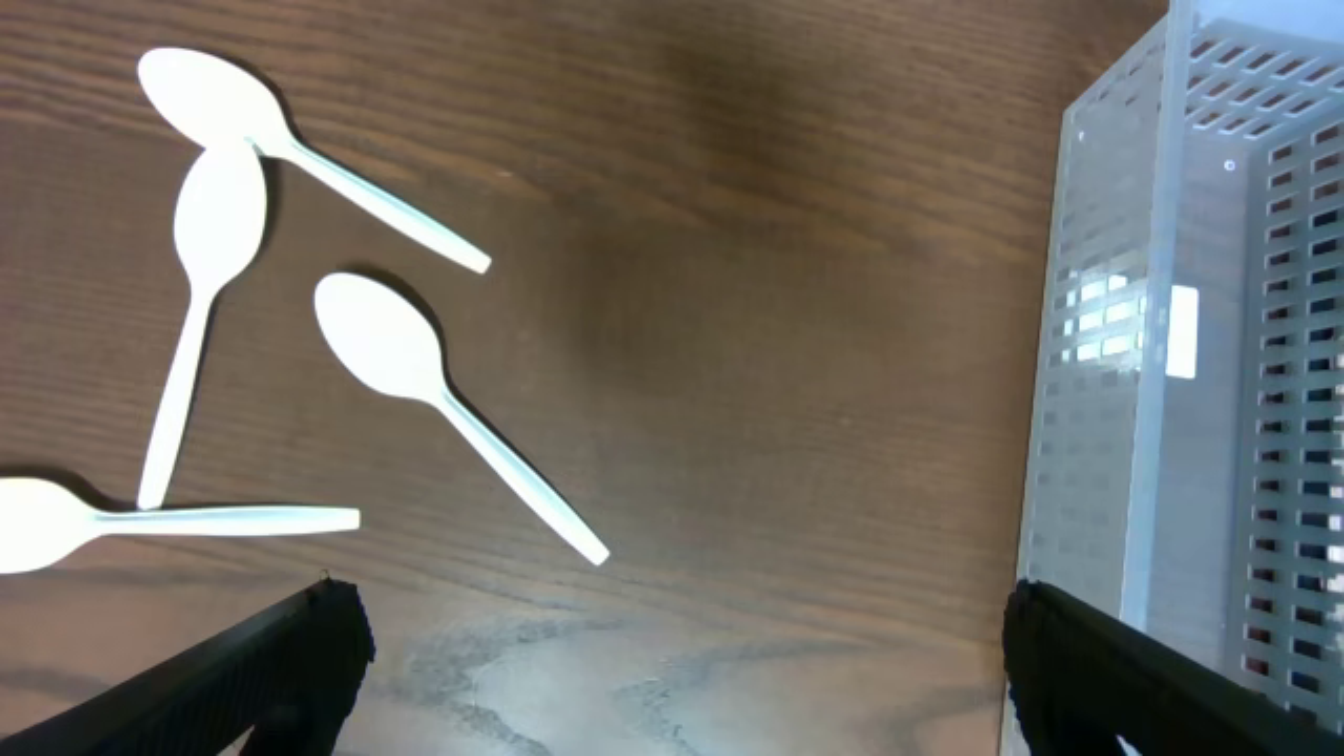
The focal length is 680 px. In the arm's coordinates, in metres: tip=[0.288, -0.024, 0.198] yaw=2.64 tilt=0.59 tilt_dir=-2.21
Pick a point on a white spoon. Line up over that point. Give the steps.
White spoon: pixel (381, 334)
Where the gripper would land: (629, 516)
Offset right in the image ≈ -0.110 m
Offset up in the image ≈ 0.078 m
Image right, in the arm's axes = (cos(yaw), sin(yaw)) = (cos(2.64), sin(2.64)) = (-0.877, 0.481)
Image up, in the arm's axes = (-sin(yaw), cos(yaw)) = (-0.481, -0.877)
Move = offset right · image right + offset up · image up = -0.110 · (-0.877, 0.481) + 0.078 · (-0.481, -0.877) = (0.059, -0.121) m
Goal = tip + move = (0.288, -0.024) + (0.059, -0.121) = (0.347, -0.145) m
Length of the move = √(0.059² + (-0.121)²) = 0.135 m
Lined up before the move (within 0.02 m)? 0.135 ≥ 0.02, so no
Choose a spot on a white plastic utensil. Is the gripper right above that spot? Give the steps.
White plastic utensil: pixel (53, 523)
Where the gripper would land: (629, 516)
Offset right in the image ≈ -0.238 m
Offset up in the image ≈ -0.005 m
Image right, in the arm's axes = (cos(yaw), sin(yaw)) = (cos(2.64), sin(2.64)) = (-0.877, 0.481)
Image up, in the arm's axes = (-sin(yaw), cos(yaw)) = (-0.481, -0.877)
Move = offset right · image right + offset up · image up = -0.238 · (-0.877, 0.481) + (-0.005) · (-0.481, -0.877) = (0.211, -0.110) m
Goal = tip + move = (0.288, -0.024) + (0.211, -0.110) = (0.499, -0.134) m
Length of the move = √(0.211² + (-0.110)²) = 0.238 m
Lined up (within 0.02 m)? 0.238 ≥ 0.02, so no
